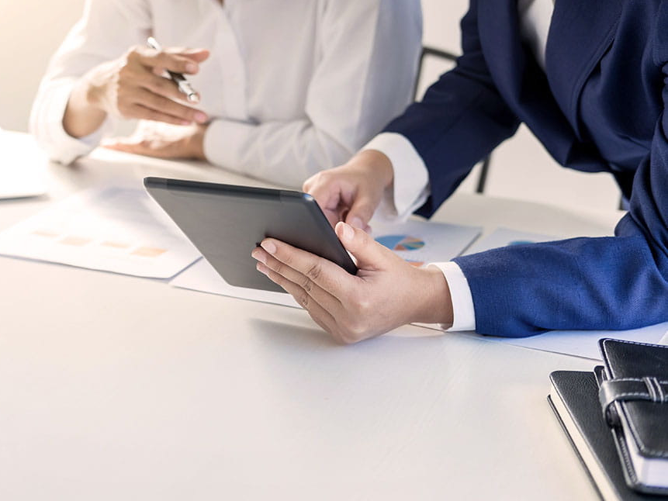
[request] Along the viewing direction, how far away is the paper with pie chart @ (425, 240)? A rough figure will do. Reply in plain English.
[reply] Depth: 6 feet.
[request] Estimate how far from the lens the tablet @ (246, 225) is. A rough figure will do. Reply in plain English.
[reply] Looks like 5 feet.
[request] Tell me the distance from the viewpoint to the shirt cuff @ (402, 176). A rough figure will do. Reply in plain English.
[reply] Approximately 6 feet.
